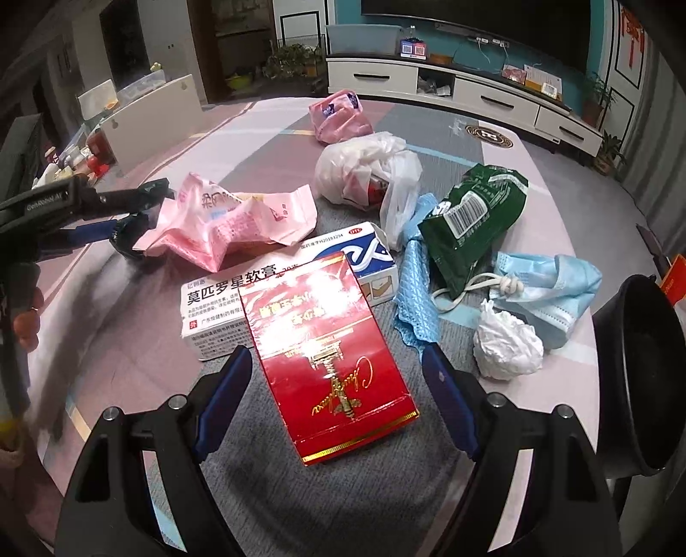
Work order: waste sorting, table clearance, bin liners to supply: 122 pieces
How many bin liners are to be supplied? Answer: The work order calls for 122 pieces.
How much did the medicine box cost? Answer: Can't tell from the photo.
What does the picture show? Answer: A cloth-covered table in a living room holds crumpled wrappers, boxes and other litter, with black gripper jaws in the foreground and another gripper at the left.
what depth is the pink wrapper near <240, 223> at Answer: About 13.7 cm.
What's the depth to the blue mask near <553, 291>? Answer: About 11.1 cm.
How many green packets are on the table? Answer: Just one.
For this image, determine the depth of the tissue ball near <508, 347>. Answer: About 10.3 cm.
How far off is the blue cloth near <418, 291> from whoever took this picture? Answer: About 14.5 cm.
